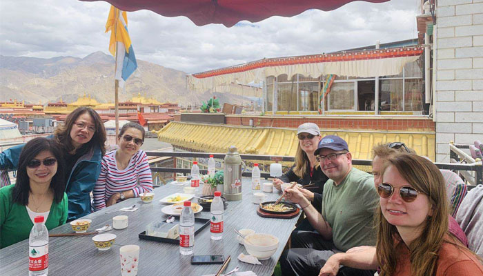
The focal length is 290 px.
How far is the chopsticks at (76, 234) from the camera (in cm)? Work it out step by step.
Edge pixels: (48, 235), (98, 233)
Actual size: about 34.3 cm
Size in the image = sqrt((98 - 48)^2 + (235 - 233)^2) = 50 px
Depth = focal length * actual size / size in the image = 290 * 34.3 / 50 = 198.9 cm
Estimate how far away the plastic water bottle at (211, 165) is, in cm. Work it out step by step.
Edge pixels: (211, 154), (211, 176)
Actual size: about 27.2 cm
Size in the image = 176 - 154 = 22 px
Depth = focal length * actual size / size in the image = 290 * 27.2 / 22 = 358.5 cm
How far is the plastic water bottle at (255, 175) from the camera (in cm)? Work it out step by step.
Edge pixels: (256, 163), (256, 190)
Actual size: about 34.1 cm
Size in the image = 190 - 163 = 27 px
Depth = focal length * actual size / size in the image = 290 * 34.1 / 27 = 366.3 cm
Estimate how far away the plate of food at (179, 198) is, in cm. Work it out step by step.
Edge pixels: (159, 201), (194, 195)
Actual size: about 36.3 cm
Size in the image = sqrt((194 - 159)^2 + (201 - 195)^2) = 36 px
Depth = focal length * actual size / size in the image = 290 * 36.3 / 36 = 292.4 cm
